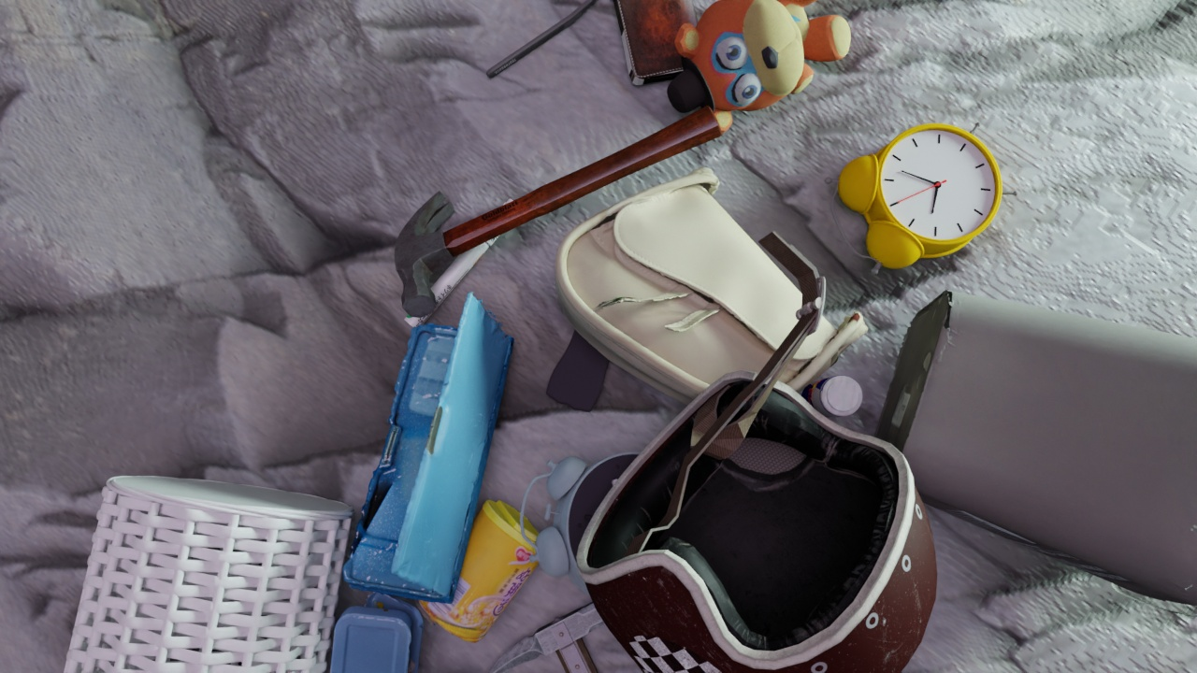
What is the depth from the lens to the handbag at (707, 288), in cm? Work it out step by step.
Edge pixels: (565, 315), (863, 317)
Actual size parallel to the image plane ≈ 24.4 cm
Size in the image = √((863 - 565)² + (317 - 315)²) = 298 px
Focal length ≈ 860 px
Distance = focal length · actual size / size in the image = 860 · 24.4 / 298 = 70.4 cm
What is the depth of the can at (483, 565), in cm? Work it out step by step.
Edge pixels: (518, 511), (443, 628)
Actual size parallel to the image plane ≈ 11.6 cm
Size in the image = √((518 - 443)² + (628 - 511)²) = 139 px
Distance = focal length · actual size / size in the image = 860 · 11.6 / 139 = 71.8 cm
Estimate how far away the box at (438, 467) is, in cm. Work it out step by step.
Edge pixels: (479, 299), (395, 597)
Actual size parallel to the image plane ≈ 24.6 cm
Size in the image = √((479 - 395)² + (597 - 299)²) = 310 px
Distance = focal length · actual size / size in the image = 860 · 24.6 / 310 = 68.2 cm
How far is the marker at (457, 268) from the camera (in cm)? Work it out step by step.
Edge pixels: (441, 193), (413, 327)
Actual size parallel to the image plane ≈ 12.4 cm
Size in the image = √((441 - 413)² + (327 - 193)²) = 137 px
Distance = focal length · actual size / size in the image = 860 · 12.4 / 137 = 77.8 cm
